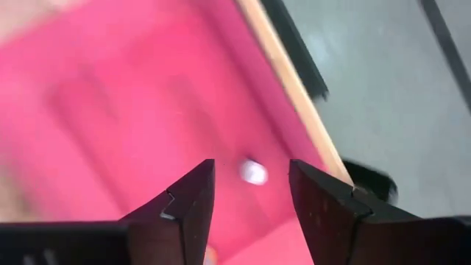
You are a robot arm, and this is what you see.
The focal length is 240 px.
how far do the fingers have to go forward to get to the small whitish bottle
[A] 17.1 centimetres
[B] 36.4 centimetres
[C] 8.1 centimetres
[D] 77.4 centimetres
C
